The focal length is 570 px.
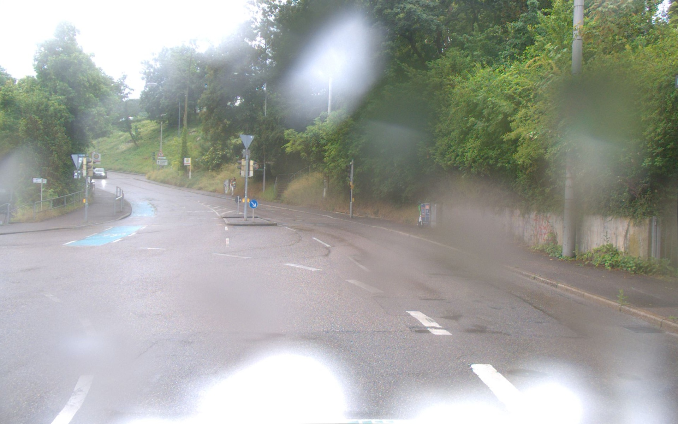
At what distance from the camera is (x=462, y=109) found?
795 inches

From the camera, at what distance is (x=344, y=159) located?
3434cm

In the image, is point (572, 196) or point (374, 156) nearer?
point (572, 196)

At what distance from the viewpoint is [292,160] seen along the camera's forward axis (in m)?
54.1

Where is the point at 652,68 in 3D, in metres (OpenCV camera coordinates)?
(5.90, -2.55, 10.92)

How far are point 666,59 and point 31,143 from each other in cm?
3185

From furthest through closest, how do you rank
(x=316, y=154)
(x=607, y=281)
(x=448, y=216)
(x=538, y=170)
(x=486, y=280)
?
(x=316, y=154) > (x=448, y=216) > (x=538, y=170) > (x=486, y=280) > (x=607, y=281)

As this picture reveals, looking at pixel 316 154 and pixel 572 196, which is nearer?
pixel 572 196

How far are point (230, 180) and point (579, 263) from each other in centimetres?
4838

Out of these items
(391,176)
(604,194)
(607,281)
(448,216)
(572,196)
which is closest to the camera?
(607,281)

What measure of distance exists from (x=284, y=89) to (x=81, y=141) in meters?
27.2

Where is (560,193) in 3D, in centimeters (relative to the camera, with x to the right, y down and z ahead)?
(636, -41, 1680)

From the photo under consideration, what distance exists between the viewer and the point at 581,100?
1360 cm

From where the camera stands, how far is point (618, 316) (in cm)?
849

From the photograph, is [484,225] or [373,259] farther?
[484,225]

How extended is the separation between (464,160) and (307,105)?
1325 inches

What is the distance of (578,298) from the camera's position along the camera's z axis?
995 centimetres

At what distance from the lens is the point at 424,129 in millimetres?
24054

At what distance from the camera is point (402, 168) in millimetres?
30377

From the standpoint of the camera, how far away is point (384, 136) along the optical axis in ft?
90.8

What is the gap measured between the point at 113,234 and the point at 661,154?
19800 mm

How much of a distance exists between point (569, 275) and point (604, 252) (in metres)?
2.92

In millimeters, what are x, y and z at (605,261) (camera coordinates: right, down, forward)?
(6291, 1217, 13749)
